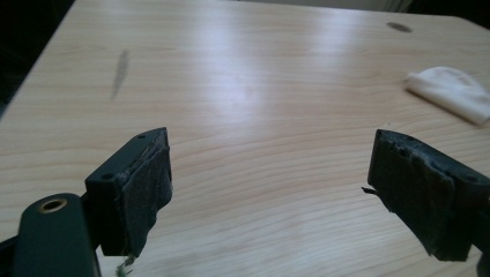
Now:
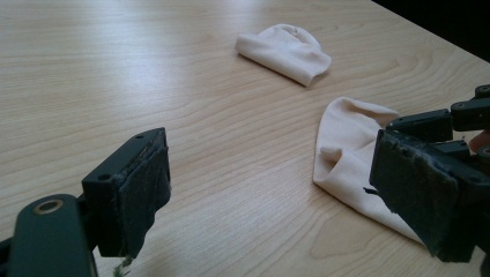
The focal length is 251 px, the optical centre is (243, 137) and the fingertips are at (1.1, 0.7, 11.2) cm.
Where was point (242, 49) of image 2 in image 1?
[414, 86]
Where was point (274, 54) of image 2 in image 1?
[447, 94]
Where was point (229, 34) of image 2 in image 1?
[392, 71]
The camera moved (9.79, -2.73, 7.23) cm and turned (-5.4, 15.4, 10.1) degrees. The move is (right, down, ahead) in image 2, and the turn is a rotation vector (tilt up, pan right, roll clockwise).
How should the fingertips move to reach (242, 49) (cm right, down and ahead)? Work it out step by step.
In image 1: (414, 86)
Lens distortion: small
Corrected for the turn = (414, 86) rotated by (5.4, -15.4, -10.1) degrees = (320, 48)
Shift in x = 320 - 242 = 78 px
Pixels from centre = 320 - 243 = 77 px
Depth = (focal length * move right - pixels from centre * move ahead) / shift = (251 * 9.79 - 77 * 7.23) / 78 = (2457.29 - 556.71) / 78 = 1900.58 / 78 = 24.4 cm
Right of the camera ≈ -0.2 cm
Down from the camera ≈ -8.7 cm
Offset = (right, down, depth) - fingertips = (-0.2, -8.7, 24.4) - (1.1, 0.7, 11.2) = (-1.3, -9.4, 13.2) cm
If I closed now, would that point be between the fingertips? no
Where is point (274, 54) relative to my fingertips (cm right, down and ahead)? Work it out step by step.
In image 1: (447, 94)
Lens distortion: small
Corrected for the turn = (447, 94) rotated by (5.4, -15.4, -10.1) degrees = (346, 52)
Shift in x = 346 - 274 = 72 px
Pixels from centre = 346 - 243 = 103 px
Depth = (focal length * move right - pixels from centre * move ahead) / shift = (251 * 9.79 - 103 * 7.23) / 72 = (2457.29 - 744.69) / 72 = 1712.6 / 72 = 23.8 cm
Right of the camera = (x - centre x) * depth / focal length = (274 - 243) * 23.8 / 251 = 2.9 cm
Down from the camera = (y - centre y) * depth / focal length = (54 - 137) * 23.8 / 251 = -7.9 cm
Offset = (right, down, depth) - fingertips = (2.9, -7.9, 23.8) - (1.1, 0.7, 11.2) = (1.8, -8.6, 12.6) cm
If I closed now, would that point be between the fingertips? no
